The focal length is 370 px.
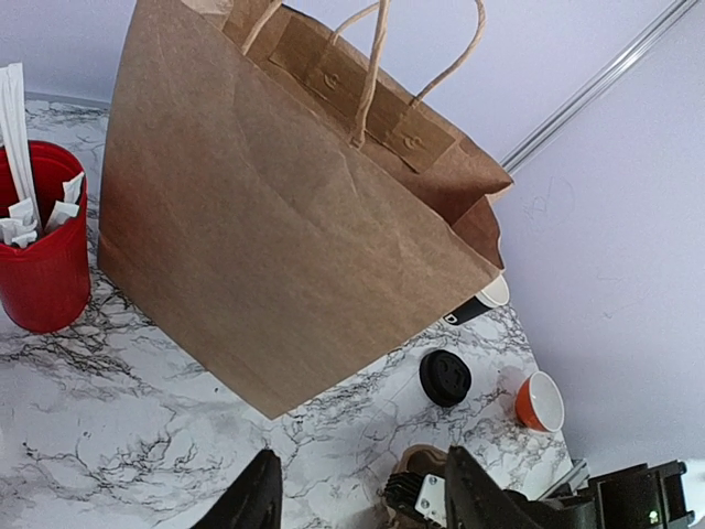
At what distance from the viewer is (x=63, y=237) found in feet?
0.682

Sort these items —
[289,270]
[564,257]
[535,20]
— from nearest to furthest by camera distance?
[289,270] → [535,20] → [564,257]

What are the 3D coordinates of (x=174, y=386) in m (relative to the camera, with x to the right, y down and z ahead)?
(-0.186, 0.115, 0.332)

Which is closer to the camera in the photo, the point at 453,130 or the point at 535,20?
the point at 453,130

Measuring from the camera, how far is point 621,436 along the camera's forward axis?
59.7cm

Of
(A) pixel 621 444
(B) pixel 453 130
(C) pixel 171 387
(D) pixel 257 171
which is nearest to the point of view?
(D) pixel 257 171

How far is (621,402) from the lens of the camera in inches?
24.11

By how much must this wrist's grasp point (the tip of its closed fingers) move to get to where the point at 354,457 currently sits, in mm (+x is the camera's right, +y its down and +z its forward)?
(-7, 164, 305)

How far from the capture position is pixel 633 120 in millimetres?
624

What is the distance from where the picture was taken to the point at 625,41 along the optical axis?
58.4 cm

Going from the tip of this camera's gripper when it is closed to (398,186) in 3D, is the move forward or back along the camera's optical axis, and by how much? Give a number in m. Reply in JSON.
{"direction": "forward", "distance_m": 0.058}

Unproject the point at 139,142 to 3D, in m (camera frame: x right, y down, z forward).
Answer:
(-0.145, -0.085, 0.207)

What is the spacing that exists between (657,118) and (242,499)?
3.028 feet

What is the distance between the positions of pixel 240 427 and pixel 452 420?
0.312 m

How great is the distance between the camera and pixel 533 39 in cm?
57.1

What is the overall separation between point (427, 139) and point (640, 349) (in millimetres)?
677

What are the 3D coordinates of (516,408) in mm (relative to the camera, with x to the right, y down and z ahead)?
(283, 246, 602)

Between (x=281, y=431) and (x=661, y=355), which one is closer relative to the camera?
(x=281, y=431)

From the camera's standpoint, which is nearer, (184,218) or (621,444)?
(184,218)

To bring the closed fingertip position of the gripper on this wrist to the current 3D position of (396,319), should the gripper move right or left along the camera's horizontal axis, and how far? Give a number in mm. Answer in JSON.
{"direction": "right", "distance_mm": 20}

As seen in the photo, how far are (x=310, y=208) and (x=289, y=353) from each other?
0.438 ft

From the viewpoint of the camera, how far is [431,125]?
244 millimetres

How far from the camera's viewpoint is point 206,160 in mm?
188

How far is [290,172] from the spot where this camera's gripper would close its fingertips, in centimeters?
13.0

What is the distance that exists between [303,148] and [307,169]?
10 mm

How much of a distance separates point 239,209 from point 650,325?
774mm

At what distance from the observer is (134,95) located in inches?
7.35
